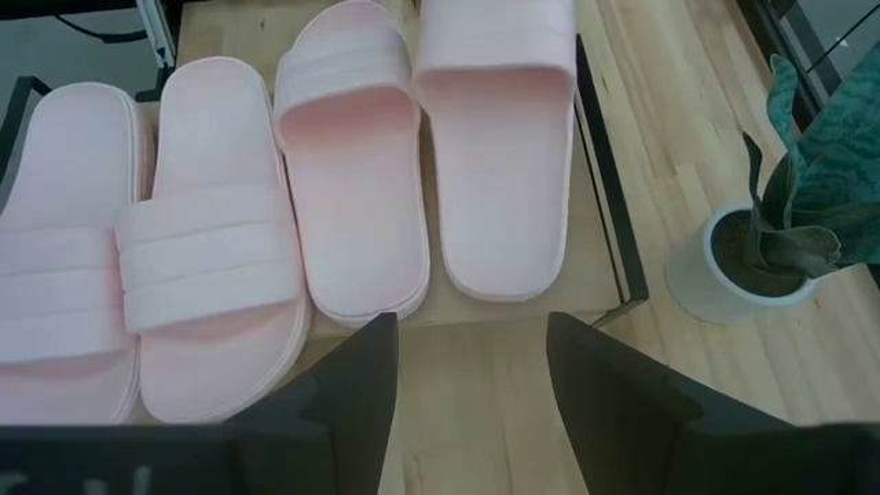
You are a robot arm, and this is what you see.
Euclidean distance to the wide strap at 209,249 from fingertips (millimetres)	195
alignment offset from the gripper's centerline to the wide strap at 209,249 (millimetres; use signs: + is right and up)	[-137, -30]
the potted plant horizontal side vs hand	right
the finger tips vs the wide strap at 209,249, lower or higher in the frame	lower
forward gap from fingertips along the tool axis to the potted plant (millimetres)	239
